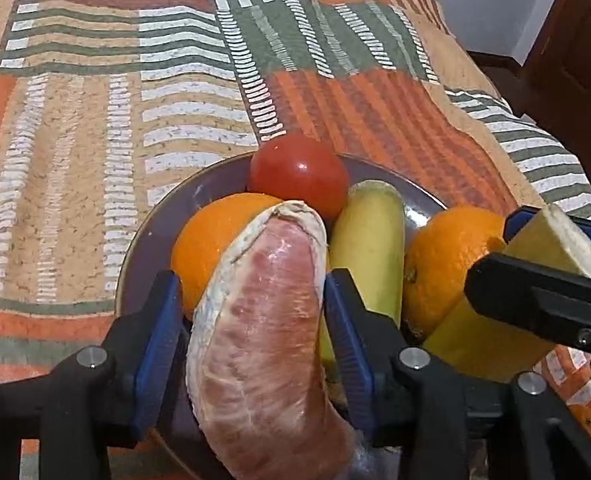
depth from camera for the spot at (567, 80)
[inches] Leave out the unit. 62.3
The spot at (241, 133) vs the spot at (396, 8): is the first one farther from the camera? No.
Which is the more distant of the spot at (558, 36) and the spot at (535, 188)? spot at (558, 36)
Identify whichever of the spot at (228, 434) and the spot at (256, 122) lies farther from the camera. spot at (256, 122)
I'm wondering how far the spot at (535, 188) is from the spot at (558, 36). [inches] Leave out the unit. 76.0
Tell me the distance between the spot at (567, 80) and the spot at (228, 434). [inches] Leave out the unit. 85.7
